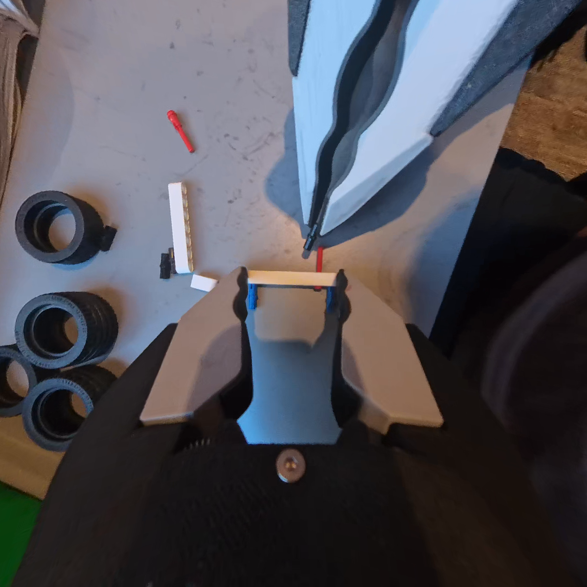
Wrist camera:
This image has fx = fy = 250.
Which lies at a shorter distance from the camera: point [389, 363] or point [349, 296]?
A. point [389, 363]
B. point [349, 296]
-> A. point [389, 363]
i need the depth for point [326, 48]
A. 0.14m
B. 0.09m
C. 0.06m
-> B. 0.09m
i need the depth for point [204, 238]
A. 0.08m
B. 0.16m
C. 0.04m
-> B. 0.16m
Range to point [212, 101]?
A. 0.34m
B. 0.15m
C. 0.03m
D. 0.07m
-> B. 0.15m
If you measured from the camera, would point [522, 351] or point [422, 61] be closer?
A. point [522, 351]
B. point [422, 61]
-> B. point [422, 61]
How far are point [349, 296] and point [389, 363] from each other, in metres? Roughly is fine.
-> 0.04m
how far point [522, 351] from point [422, 61]
A. 0.20m
B. 0.41m
C. 0.83m
-> A. 0.20m
What's the spatial distance between point [326, 48] and point [204, 238]?
A. 0.11m
B. 0.03m
C. 0.22m
D. 0.06m
-> A. 0.11m
